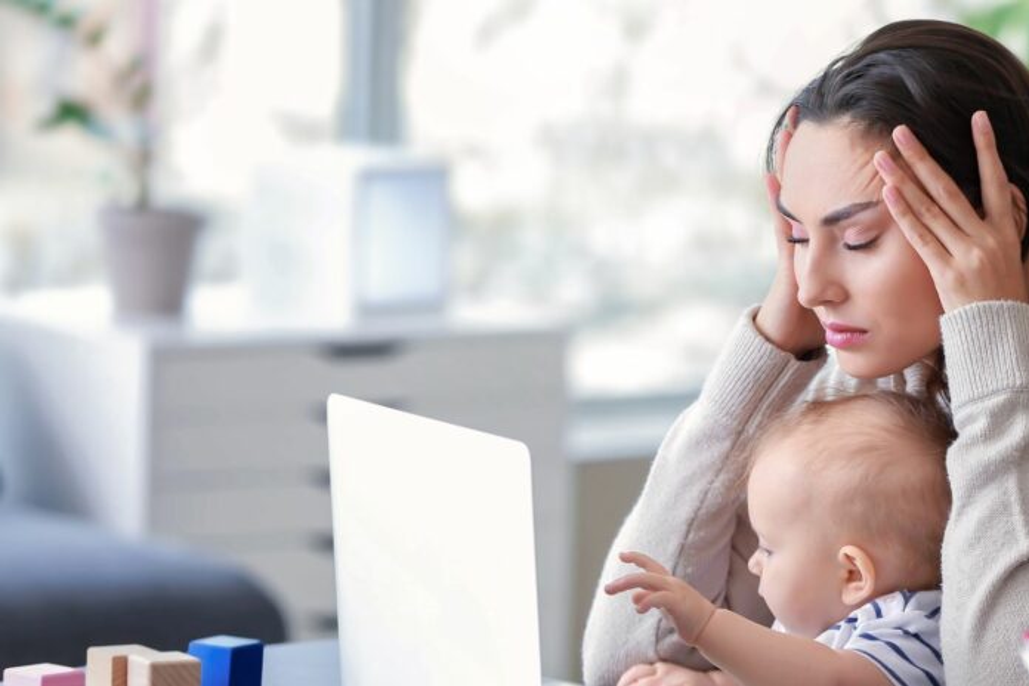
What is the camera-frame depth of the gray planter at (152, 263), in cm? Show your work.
Opposite edges: (152, 207), (152, 320)
Actual span across the view ≈ 16.4 cm
Span in the image = 320 - 207 = 113 px
Focal length ≈ 4010 px
Distance from the camera = focal length · actual span / span in the image = 4010 · 16.4 / 113 = 582.0 cm
